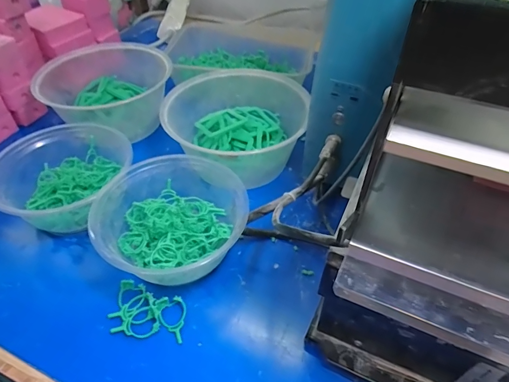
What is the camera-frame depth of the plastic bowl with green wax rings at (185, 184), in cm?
34.5
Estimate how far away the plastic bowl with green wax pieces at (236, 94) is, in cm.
44.7
